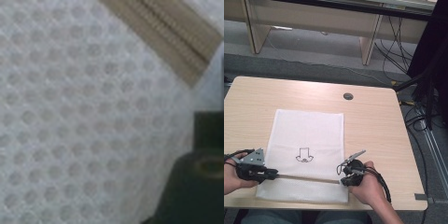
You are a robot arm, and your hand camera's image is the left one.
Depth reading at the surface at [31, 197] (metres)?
0.098 metres
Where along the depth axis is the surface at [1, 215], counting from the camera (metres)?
0.099 metres
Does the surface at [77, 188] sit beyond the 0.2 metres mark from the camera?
Nope
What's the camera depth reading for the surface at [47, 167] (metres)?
0.098 metres
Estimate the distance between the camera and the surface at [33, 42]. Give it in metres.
0.099 metres
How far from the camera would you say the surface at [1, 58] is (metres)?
0.101 metres
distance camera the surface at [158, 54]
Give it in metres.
0.094 metres
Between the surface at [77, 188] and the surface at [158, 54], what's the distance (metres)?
0.028 metres
